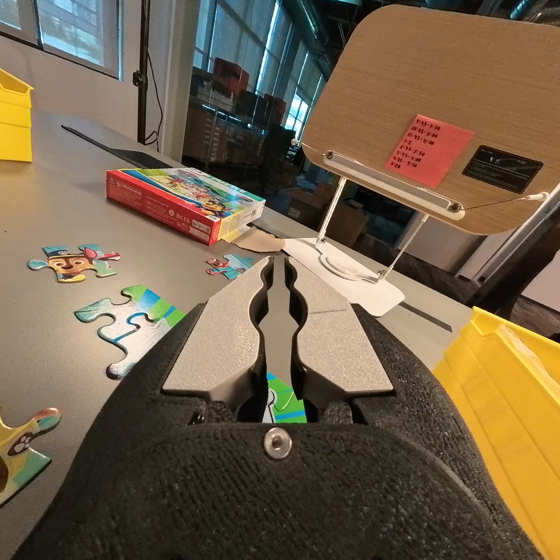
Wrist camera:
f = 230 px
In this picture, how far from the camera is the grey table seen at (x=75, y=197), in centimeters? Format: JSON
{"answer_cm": 32.6}
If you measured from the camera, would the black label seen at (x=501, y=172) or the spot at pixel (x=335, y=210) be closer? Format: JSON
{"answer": "black label seen at (x=501, y=172)"}
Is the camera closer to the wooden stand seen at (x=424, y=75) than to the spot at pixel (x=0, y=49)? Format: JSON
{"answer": true}
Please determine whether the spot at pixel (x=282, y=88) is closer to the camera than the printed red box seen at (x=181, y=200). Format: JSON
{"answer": false}
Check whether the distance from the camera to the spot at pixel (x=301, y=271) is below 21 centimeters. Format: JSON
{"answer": true}
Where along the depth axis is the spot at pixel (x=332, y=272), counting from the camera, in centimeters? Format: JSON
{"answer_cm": 41.0}
